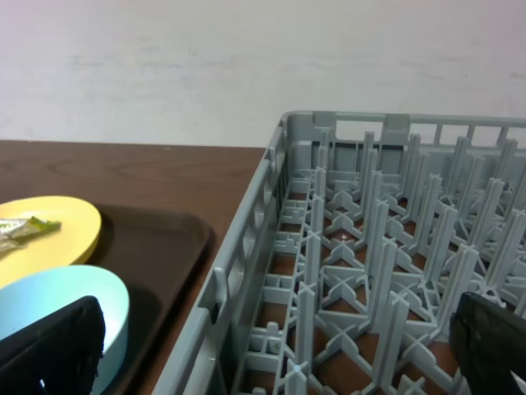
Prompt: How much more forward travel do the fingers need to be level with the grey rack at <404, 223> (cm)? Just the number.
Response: 28

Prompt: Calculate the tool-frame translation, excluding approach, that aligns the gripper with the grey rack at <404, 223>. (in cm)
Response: 15 to the right, 13 down

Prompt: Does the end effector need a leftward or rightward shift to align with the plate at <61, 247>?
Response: left

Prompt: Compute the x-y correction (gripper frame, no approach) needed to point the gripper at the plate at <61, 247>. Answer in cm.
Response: 23 to the left, 14 down

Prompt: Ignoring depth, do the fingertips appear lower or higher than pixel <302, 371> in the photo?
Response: higher

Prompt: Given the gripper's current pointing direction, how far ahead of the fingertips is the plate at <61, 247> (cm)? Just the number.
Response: 25

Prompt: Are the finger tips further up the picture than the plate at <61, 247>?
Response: no

